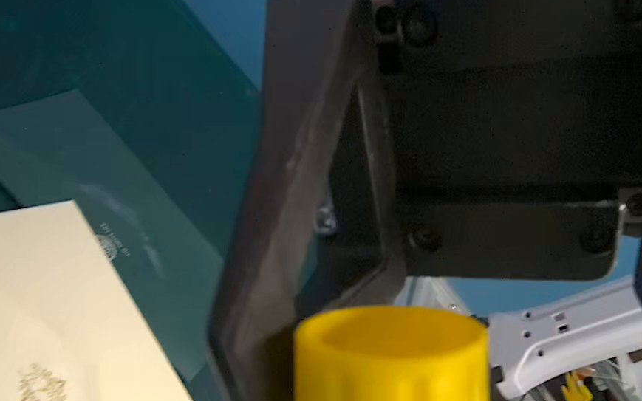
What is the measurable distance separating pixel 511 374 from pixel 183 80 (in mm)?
418

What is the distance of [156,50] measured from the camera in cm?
53.8

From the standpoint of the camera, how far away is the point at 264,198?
8.3 centimetres

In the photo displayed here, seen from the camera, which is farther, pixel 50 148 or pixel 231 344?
pixel 50 148

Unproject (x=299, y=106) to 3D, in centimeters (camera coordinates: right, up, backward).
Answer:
(-0.3, 1.5, -9.1)

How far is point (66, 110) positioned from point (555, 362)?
17.48 inches

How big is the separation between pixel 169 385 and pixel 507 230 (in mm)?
308

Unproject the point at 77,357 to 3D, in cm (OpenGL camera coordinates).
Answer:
(-15.3, -9.5, -33.0)

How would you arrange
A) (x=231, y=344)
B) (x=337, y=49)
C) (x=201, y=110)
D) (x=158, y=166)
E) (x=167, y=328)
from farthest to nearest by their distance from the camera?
(x=201, y=110) → (x=158, y=166) → (x=167, y=328) → (x=337, y=49) → (x=231, y=344)

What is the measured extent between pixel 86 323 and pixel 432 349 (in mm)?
337

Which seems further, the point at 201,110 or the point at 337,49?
the point at 201,110

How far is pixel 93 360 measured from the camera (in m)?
0.34

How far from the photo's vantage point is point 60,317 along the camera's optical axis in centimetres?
33.7

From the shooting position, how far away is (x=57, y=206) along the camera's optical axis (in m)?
0.38

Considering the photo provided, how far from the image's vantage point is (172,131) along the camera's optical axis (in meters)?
0.49

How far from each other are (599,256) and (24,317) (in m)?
0.33

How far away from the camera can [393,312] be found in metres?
0.07

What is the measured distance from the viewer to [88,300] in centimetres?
35.5

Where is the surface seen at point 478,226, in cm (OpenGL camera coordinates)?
(4.1, -0.7, -12.3)

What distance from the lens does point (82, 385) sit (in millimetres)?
322

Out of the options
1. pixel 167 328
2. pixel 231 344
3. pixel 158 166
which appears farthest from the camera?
pixel 158 166

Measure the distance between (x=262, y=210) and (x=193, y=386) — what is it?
0.33m
